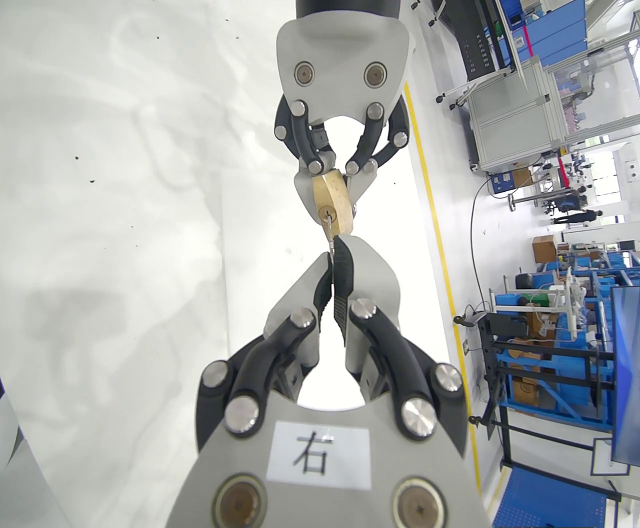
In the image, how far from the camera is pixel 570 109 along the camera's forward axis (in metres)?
2.120

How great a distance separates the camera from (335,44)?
12.7 cm

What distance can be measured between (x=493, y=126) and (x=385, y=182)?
3059 millimetres

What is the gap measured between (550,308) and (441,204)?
1.588 meters

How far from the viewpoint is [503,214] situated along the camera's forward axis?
11.081 ft

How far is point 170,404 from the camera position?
0.659ft

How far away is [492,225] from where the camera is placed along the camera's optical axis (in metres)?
2.999

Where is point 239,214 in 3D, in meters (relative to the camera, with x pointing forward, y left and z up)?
(0.256, 0.091, 0.041)

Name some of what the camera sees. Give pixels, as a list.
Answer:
- keyhole (325, 214)

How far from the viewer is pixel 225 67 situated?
0.853ft

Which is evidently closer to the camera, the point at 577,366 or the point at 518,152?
the point at 577,366

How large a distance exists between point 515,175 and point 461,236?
1.565m

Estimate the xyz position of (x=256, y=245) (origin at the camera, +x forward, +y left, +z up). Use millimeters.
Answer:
(264, 74, 7)

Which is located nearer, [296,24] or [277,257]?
[296,24]

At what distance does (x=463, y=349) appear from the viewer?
2.098 m

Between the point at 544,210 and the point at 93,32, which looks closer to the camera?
the point at 93,32

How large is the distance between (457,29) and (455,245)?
2161 mm

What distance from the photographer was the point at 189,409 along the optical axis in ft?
0.683
